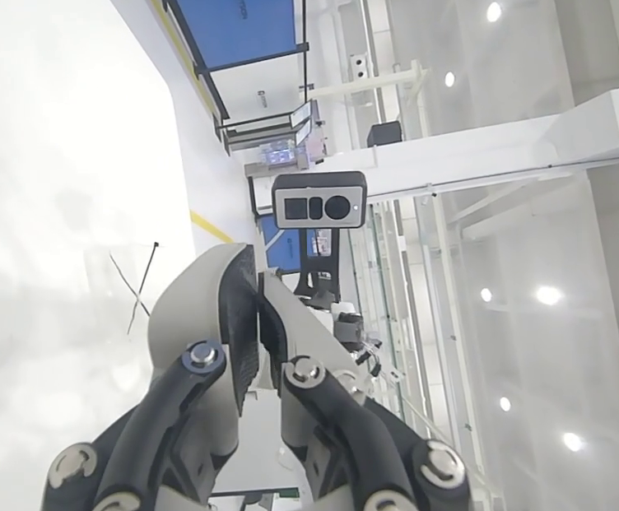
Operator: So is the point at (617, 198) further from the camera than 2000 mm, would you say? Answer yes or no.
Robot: Yes.
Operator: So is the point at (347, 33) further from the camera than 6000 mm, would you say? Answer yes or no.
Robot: No.
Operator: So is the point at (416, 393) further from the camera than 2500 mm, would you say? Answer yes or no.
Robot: Yes.
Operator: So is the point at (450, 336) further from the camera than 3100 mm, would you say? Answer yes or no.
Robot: Yes.
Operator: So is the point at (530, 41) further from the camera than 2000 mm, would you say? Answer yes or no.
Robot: Yes.
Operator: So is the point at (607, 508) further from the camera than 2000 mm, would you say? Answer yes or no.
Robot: Yes.
